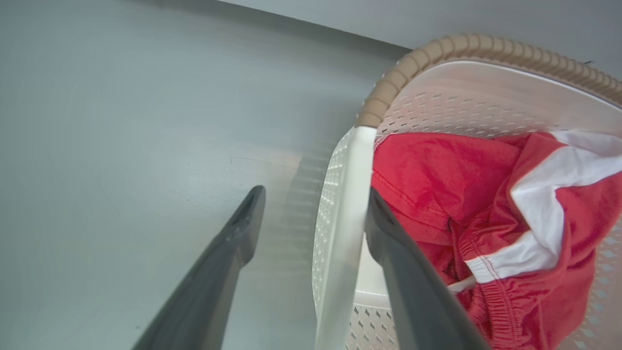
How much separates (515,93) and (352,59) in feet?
0.469

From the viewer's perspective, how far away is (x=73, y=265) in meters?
0.196

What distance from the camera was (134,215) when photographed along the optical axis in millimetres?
205

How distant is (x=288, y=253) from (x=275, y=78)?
0.556 ft

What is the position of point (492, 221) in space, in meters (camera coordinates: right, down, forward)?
(0.137, 0.028, 0.177)

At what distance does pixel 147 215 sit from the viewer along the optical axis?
20.7cm

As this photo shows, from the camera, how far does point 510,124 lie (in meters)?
0.177

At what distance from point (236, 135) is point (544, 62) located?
0.220m

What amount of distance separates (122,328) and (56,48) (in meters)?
0.254

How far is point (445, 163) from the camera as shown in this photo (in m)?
0.193

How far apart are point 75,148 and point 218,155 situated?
120 mm

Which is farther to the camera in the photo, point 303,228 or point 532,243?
point 303,228

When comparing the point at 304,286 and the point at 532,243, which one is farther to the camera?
the point at 304,286

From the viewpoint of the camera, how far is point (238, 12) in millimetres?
215

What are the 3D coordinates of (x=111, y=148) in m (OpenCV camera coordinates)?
(-0.174, -0.032, 0.200)

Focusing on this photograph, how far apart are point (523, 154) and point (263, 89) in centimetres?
22.0

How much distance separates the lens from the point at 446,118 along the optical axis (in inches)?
7.07

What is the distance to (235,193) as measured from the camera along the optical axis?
22.2cm

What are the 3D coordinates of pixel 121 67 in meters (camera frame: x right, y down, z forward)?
(-0.166, -0.103, 0.199)

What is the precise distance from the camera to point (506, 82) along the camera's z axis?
0.134 metres
